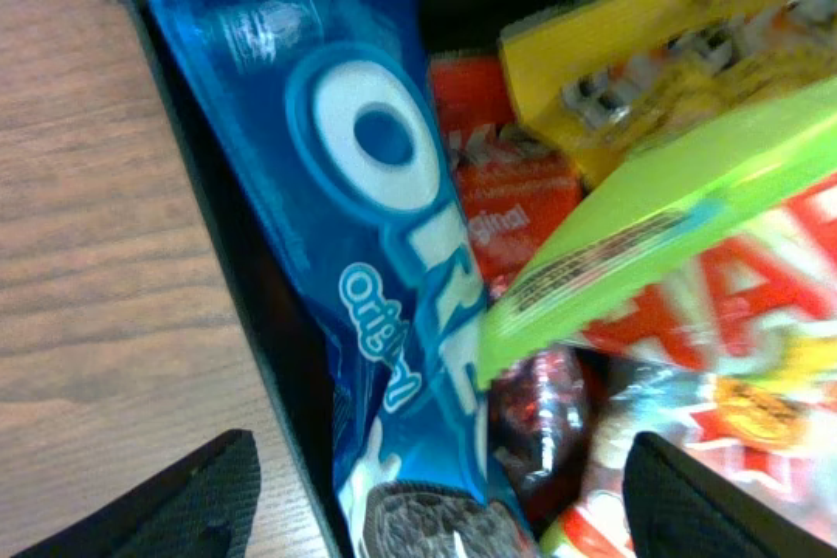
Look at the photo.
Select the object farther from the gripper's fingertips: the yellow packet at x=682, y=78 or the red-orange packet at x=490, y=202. yellow packet
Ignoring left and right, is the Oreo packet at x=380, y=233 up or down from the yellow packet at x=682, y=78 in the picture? down
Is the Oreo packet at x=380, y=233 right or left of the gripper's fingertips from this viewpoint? left
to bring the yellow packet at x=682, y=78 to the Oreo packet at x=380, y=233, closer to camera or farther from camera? closer
